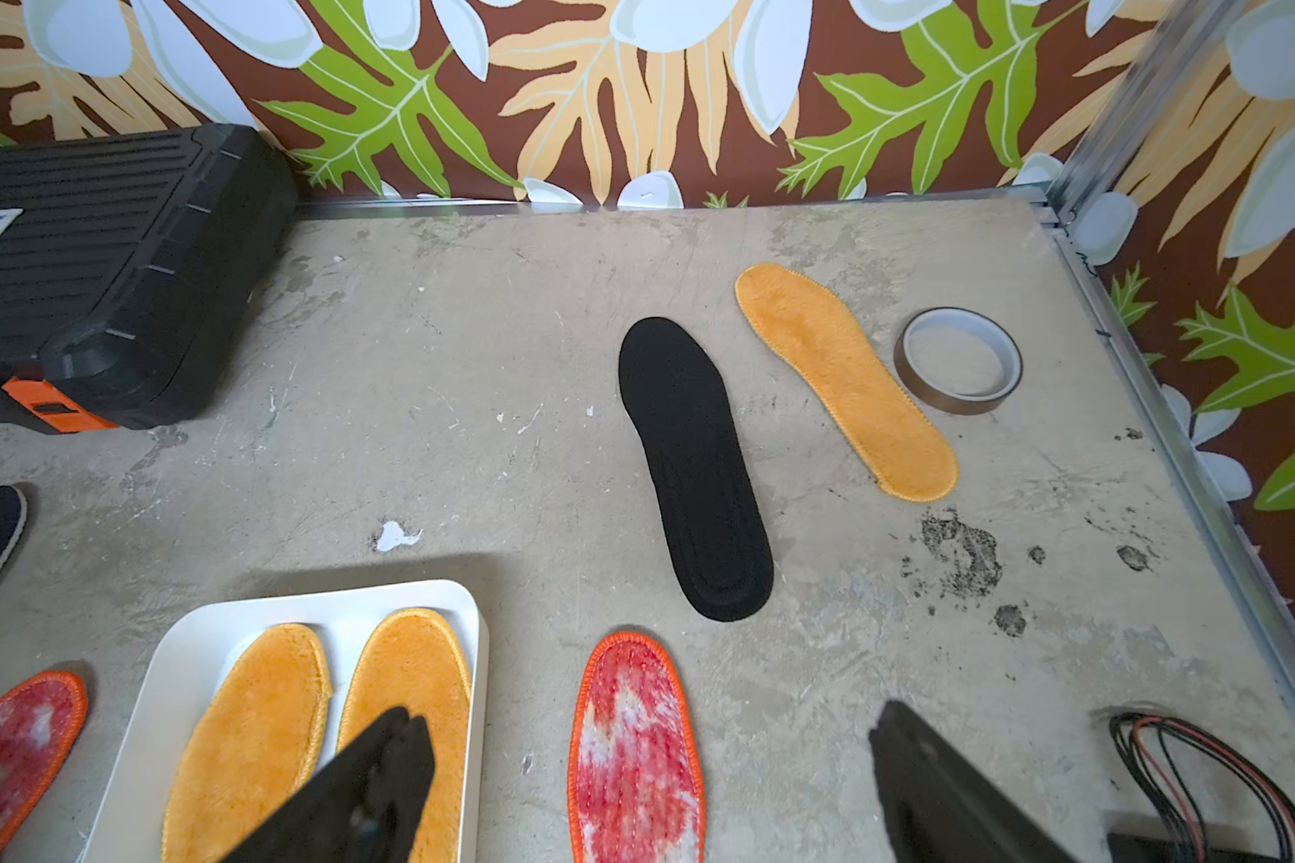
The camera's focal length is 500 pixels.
If the tape roll near column 940, row 318 started tipping sideways toward the black insole near column 671, row 386, which side of the tape roll near column 940, row 318, right or left as the camera sees it, would need a brace? left
Approaching the black insole near column 671, row 386 to sweep it over to the tape roll near column 940, row 318: come at it from the right or left, in camera terms? left
